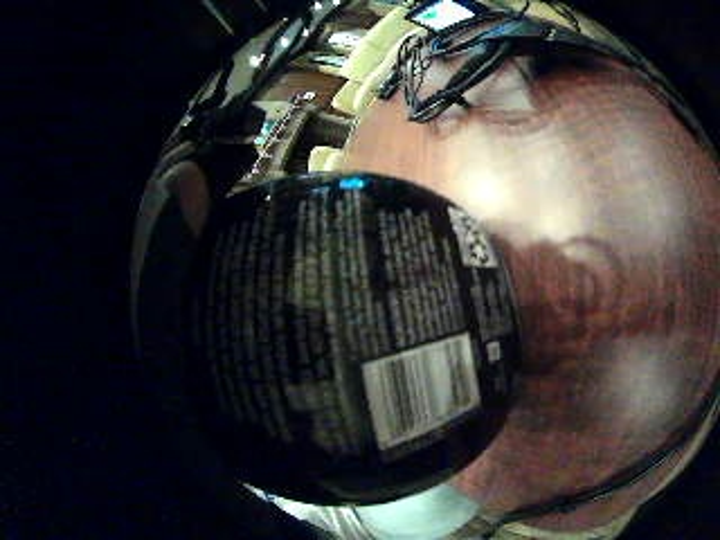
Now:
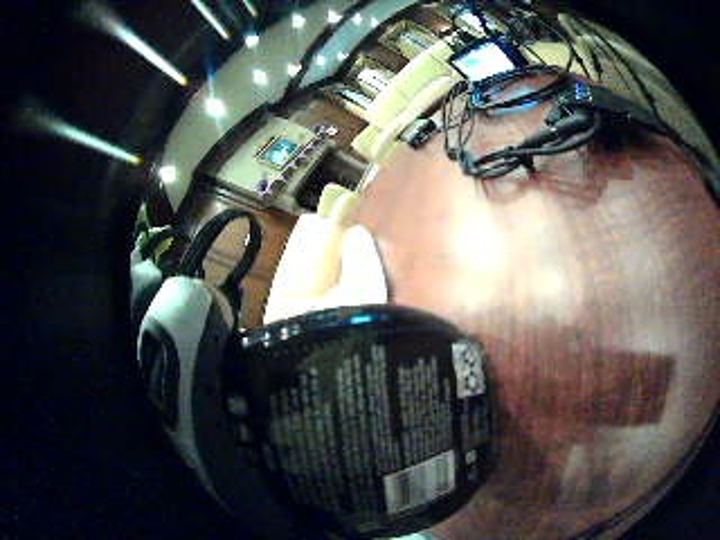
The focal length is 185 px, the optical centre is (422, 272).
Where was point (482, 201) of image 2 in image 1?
[432, 140]
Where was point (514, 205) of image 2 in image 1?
[450, 140]
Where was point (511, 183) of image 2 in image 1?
[454, 120]
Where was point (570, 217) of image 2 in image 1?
[492, 140]
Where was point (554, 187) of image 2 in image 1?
[484, 117]
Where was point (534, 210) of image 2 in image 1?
[464, 140]
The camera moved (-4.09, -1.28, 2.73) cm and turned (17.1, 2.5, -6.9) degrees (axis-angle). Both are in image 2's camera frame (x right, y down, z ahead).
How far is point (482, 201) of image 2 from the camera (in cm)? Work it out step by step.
In image 1: (432, 140)
Lens distortion: too large to triangulate
Depth by eye ≈ 15.0 cm
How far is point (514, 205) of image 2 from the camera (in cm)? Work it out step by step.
In image 1: (450, 140)
Lens distortion: too large to triangulate
Depth by eye ≈ 12.0 cm
